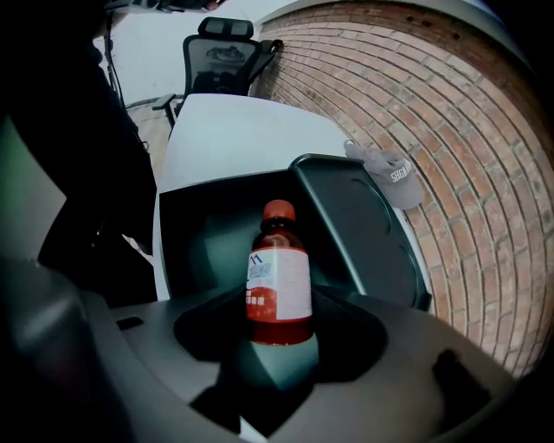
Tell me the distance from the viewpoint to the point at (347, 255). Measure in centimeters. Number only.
9.9
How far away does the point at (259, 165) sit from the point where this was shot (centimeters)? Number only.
21.3
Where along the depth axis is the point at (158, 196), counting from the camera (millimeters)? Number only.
83
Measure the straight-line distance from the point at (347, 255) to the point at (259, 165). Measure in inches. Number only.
7.5
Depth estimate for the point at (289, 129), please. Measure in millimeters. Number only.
311
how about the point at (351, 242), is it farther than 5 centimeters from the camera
yep
